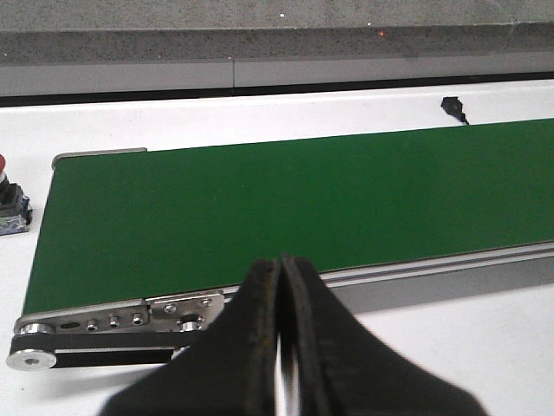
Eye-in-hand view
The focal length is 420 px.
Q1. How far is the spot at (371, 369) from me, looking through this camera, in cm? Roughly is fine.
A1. It's roughly 7 cm from the lens.

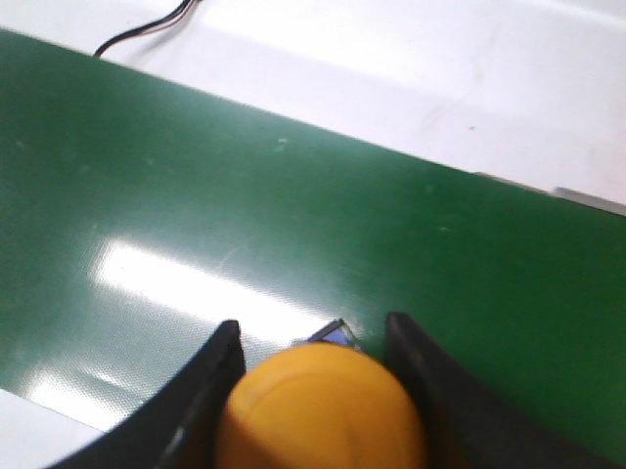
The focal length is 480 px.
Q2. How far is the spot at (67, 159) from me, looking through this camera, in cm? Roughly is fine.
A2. It's roughly 22 cm from the lens.

